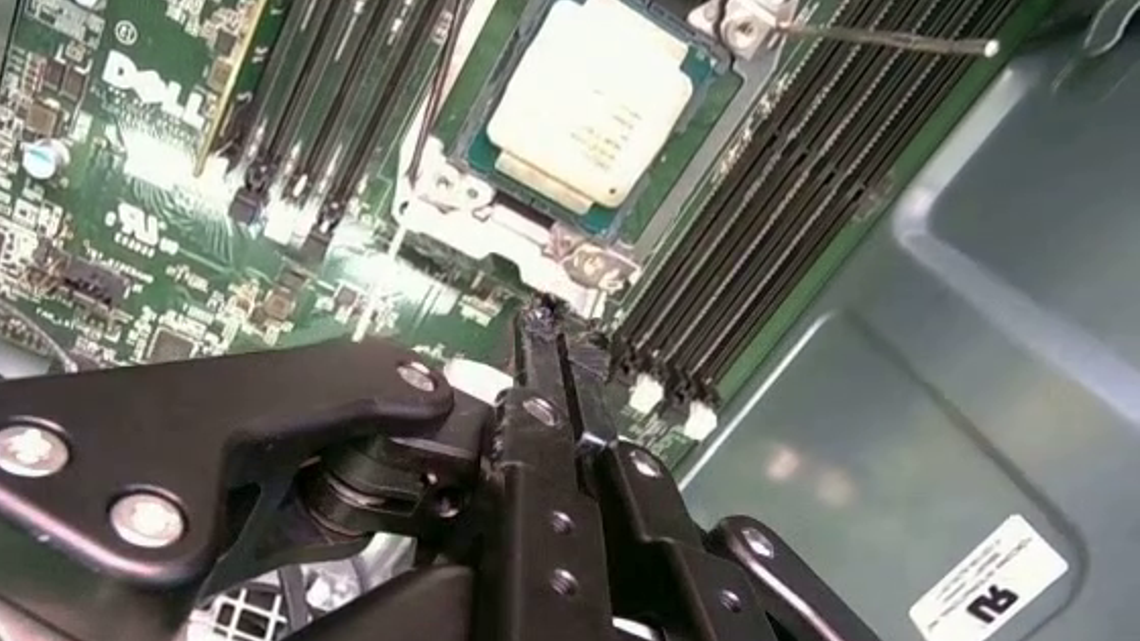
How wide is the cpu where the fingers would close on it? Roughly is fine.
approx. 43 millimetres
Give me the depth of the cpu. Roughly is fine.
approx. 203 millimetres
